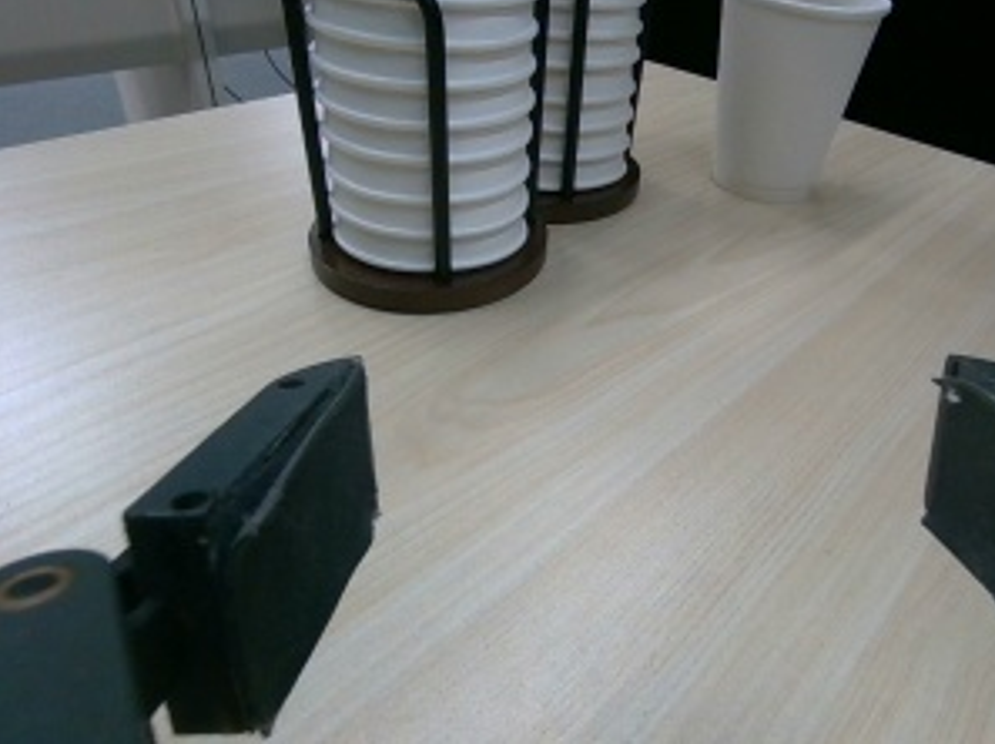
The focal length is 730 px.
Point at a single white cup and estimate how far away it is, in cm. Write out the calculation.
Pixel: (799, 82)
Edge pixels: (716, 83), (854, 89)
Apparent size = √((854 − 716)² + (89 − 83)²) = 138 px
True size ≈ 7.2 cm
Depth = focal length × true size / apparent size = 730 × 7.2 / 138 = 38.1 cm
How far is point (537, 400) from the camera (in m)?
0.262
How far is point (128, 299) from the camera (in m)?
0.290
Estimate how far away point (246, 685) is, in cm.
6.6
